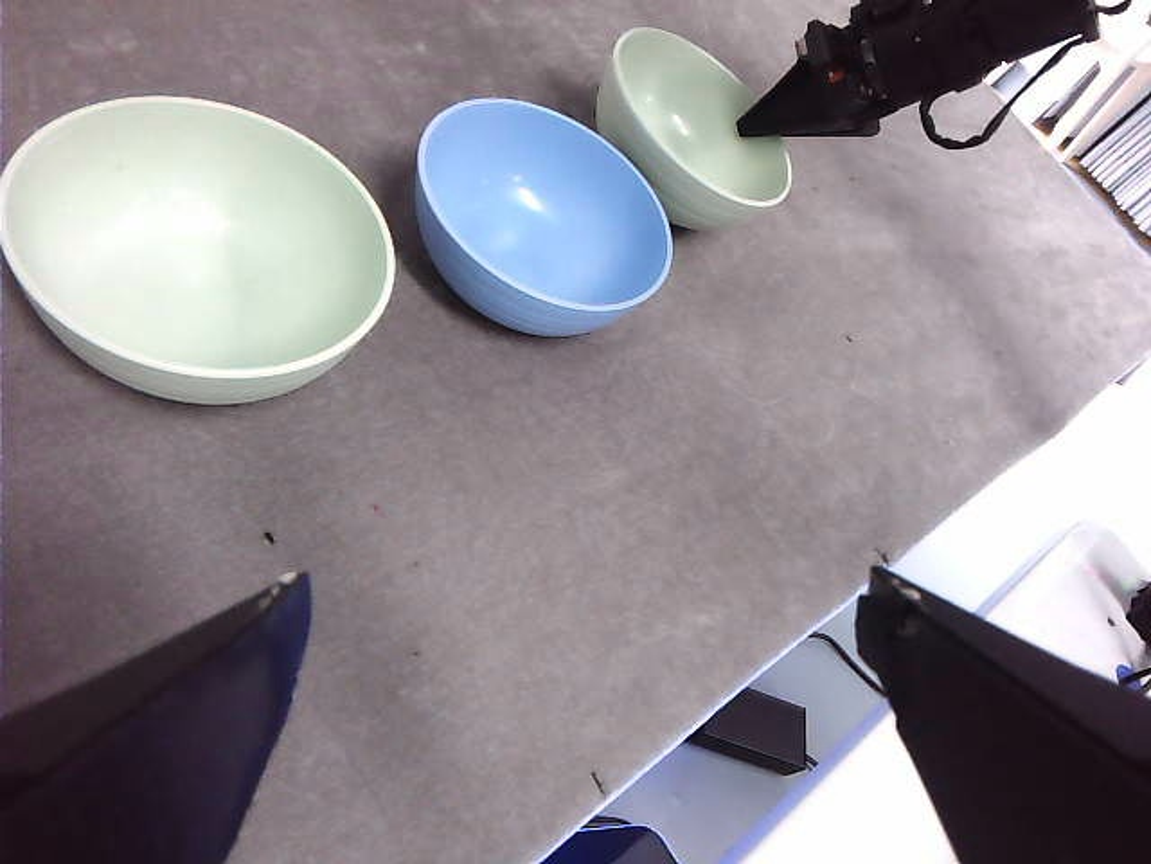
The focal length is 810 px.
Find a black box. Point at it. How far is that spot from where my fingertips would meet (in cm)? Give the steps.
Where the fingertips would meet: pixel (588, 598), depth ≈ 13.3 cm
Black box: pixel (756, 729), depth ≈ 127.4 cm
Forward = object depth - fingertip depth = 127.4 - 13.3 = 114.1 cm
Right of the fingertips ≈ 26.1 cm
Down from the fingertips ≈ 43.5 cm
Straight-line distance = √(forward² + right² + down²) = √(114.1² + 26.1² + 43.5²) = 124.9 cm
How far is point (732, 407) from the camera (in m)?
0.474
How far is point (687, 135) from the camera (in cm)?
57.1
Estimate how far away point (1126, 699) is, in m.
0.090
